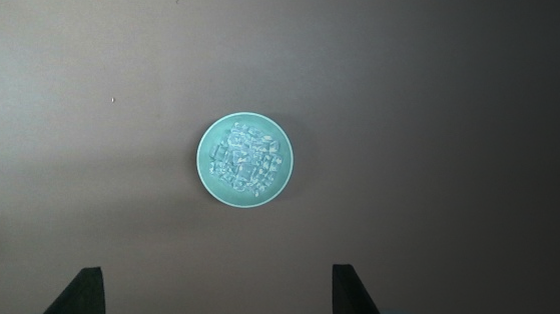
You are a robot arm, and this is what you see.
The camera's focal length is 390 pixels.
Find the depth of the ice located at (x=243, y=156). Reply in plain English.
22 in, roughly.
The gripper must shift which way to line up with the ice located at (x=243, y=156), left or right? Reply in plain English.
The answer is right.
